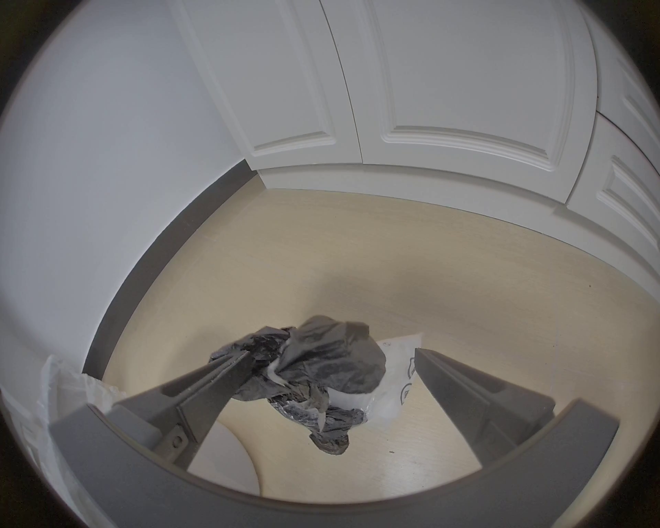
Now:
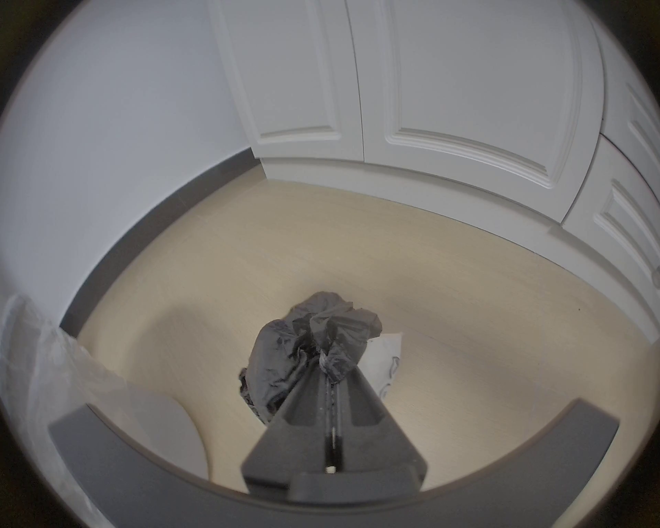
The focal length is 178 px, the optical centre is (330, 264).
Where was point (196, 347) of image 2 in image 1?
hidden
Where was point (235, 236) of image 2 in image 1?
[247, 253]
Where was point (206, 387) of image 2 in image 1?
[243, 404]
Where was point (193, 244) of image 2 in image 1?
[206, 266]
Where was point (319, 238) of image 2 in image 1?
[329, 246]
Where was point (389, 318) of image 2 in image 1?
[406, 319]
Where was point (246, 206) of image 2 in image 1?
[251, 221]
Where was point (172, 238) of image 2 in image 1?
[184, 261]
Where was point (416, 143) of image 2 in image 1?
[413, 139]
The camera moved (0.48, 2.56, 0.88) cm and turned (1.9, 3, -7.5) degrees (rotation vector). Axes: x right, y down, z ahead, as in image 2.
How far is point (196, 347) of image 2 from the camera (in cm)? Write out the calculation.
Same point in image 1: hidden, so can't triangulate
Estimated depth ≈ 22.0 cm
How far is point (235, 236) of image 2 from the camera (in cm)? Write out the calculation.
Same point in image 1: (247, 253)
Lens distortion: too large to triangulate
Estimated depth ≈ 38.5 cm
